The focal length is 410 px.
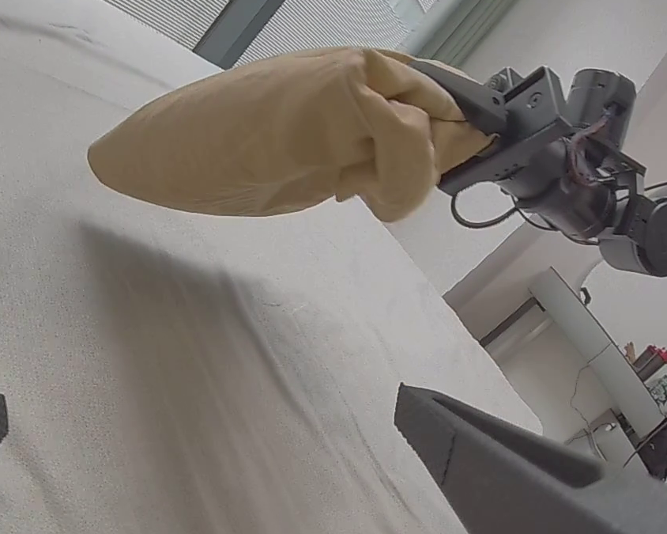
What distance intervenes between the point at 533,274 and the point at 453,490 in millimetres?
2675

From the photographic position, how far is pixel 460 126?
25.2 cm

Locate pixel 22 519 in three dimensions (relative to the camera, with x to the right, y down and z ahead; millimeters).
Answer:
(-124, 120, 134)

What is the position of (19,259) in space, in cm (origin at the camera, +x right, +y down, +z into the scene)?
(-19.4, 0.2, 20.7)

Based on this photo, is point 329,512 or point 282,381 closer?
point 329,512

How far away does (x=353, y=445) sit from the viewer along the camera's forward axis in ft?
1.268

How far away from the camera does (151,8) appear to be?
1.040m

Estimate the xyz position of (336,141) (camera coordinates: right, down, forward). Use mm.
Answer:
(3, -65, 213)

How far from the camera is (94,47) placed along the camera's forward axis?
521mm

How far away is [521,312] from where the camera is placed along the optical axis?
246.0 cm

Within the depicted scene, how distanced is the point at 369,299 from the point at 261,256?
251 millimetres

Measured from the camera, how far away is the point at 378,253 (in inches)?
37.73

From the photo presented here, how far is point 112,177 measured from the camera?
253mm

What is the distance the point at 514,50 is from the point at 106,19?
1.950 m

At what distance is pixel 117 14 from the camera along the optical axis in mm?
805

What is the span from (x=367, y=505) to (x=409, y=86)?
12.77 inches

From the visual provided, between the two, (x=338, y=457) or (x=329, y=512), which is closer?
(x=329, y=512)

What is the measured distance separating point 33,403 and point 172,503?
0.314ft

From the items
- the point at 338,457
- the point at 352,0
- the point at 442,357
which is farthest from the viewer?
the point at 352,0

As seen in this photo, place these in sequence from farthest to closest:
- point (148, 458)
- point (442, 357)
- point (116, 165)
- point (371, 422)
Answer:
1. point (442, 357)
2. point (371, 422)
3. point (116, 165)
4. point (148, 458)

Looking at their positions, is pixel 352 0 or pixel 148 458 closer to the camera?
pixel 148 458

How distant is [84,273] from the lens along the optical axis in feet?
0.821

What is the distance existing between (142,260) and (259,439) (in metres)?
0.168
